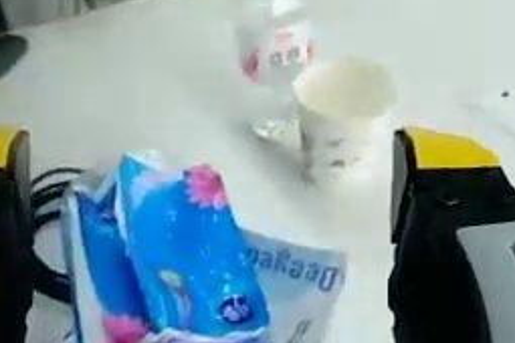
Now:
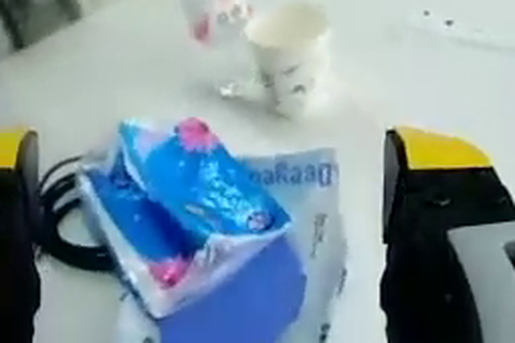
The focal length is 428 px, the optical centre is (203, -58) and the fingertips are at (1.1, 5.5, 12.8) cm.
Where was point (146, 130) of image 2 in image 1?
[152, 168]
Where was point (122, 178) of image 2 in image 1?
[109, 212]
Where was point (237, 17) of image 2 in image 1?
[292, 60]
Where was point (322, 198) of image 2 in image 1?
[315, 302]
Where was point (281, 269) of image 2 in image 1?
out of view
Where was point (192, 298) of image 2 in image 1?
out of view
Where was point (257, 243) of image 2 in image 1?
[222, 338]
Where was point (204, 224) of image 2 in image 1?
[170, 303]
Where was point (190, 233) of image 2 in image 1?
[151, 309]
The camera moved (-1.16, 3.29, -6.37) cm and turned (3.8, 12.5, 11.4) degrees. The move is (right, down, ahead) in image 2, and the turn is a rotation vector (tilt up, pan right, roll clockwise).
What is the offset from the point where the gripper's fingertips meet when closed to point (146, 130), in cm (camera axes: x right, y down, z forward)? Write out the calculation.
Same point in image 1: (152, 168)
Lens distortion: too large to triangulate
Depth by eye: about 29.3 cm
Right of the camera: about -4.2 cm
Down from the camera: about 14.0 cm
Offset = (right, down, depth) - fingertips = (-4.2, 14.0, 29.3) - (1.1, 5.5, 12.8) = (-5.3, 8.5, 16.5) cm
Between the fingers? no
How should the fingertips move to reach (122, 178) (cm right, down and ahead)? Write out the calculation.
Same point in image 1: (109, 212)
Lens distortion: too large to triangulate
Depth by eye: about 26.3 cm
Right of the camera: about -5.7 cm
Down from the camera: about 16.6 cm
Offset = (right, down, depth) - fingertips = (-5.7, 16.6, 26.3) - (1.1, 5.5, 12.8) = (-6.8, 11.1, 13.5) cm
Between the fingers? no
